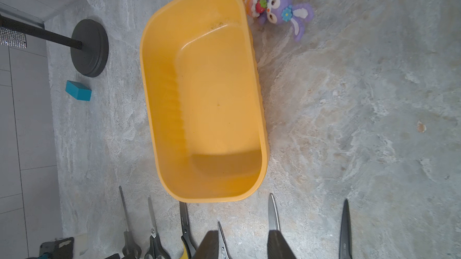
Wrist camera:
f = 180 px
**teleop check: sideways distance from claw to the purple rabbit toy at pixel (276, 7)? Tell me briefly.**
0.039 meters to the right.

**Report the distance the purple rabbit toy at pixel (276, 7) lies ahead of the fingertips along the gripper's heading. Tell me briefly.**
Close to 0.197 meters.

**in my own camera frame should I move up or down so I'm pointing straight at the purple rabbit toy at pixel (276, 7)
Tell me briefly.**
I'd say up.

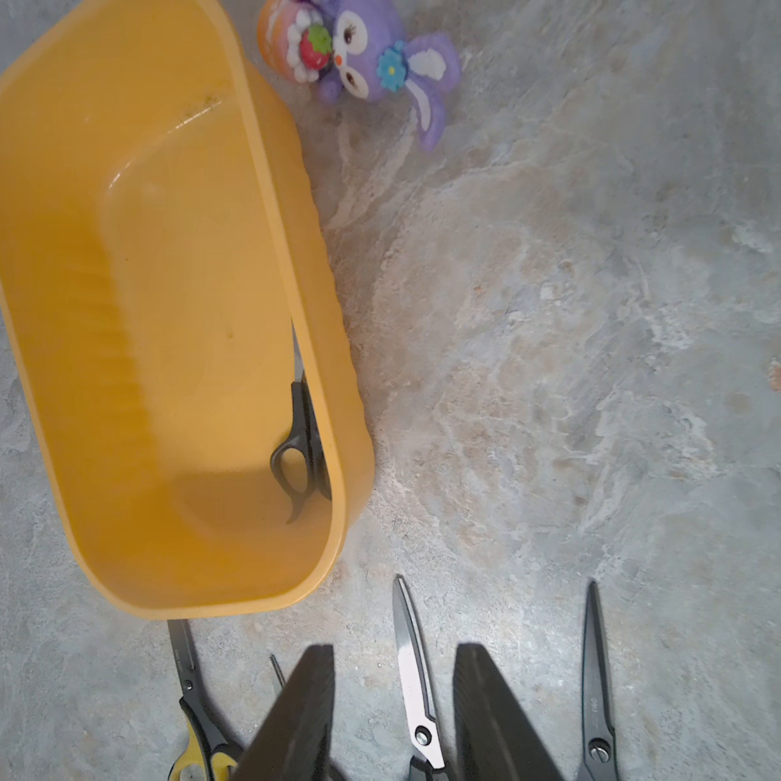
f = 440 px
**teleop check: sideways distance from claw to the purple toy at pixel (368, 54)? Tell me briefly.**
0.012 meters to the left.

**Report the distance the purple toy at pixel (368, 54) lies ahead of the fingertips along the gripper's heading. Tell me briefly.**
Close to 0.160 meters.

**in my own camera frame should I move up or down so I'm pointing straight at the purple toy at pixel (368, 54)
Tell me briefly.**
I'd say up.

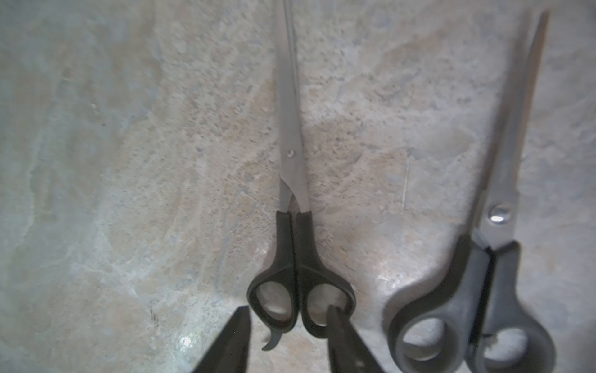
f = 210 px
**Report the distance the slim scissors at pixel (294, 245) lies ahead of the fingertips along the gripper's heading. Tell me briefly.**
Close to 0.014 meters.

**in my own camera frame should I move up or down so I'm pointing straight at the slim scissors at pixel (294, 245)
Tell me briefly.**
I'd say up.

